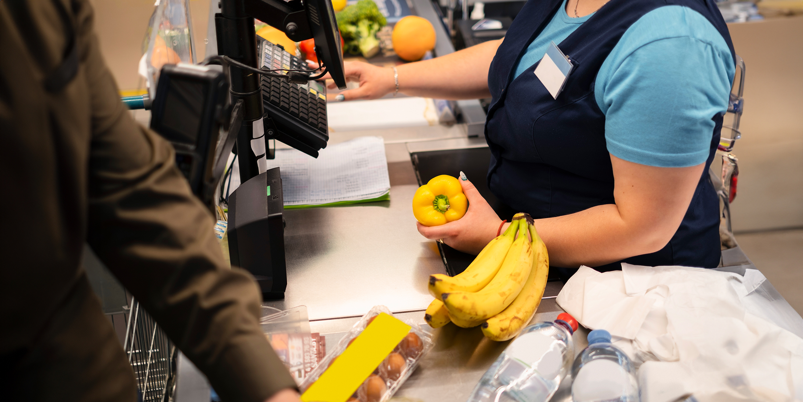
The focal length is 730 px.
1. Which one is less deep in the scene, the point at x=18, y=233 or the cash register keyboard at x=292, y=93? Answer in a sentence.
The nearer one is the point at x=18, y=233.
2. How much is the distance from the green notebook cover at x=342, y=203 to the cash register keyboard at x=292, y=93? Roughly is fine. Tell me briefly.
Approximately 22 cm.
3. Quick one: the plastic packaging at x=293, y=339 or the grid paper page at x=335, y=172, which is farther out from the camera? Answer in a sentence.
The grid paper page is the more distant one.
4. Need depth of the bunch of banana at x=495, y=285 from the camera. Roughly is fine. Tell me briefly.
102 cm from the camera.
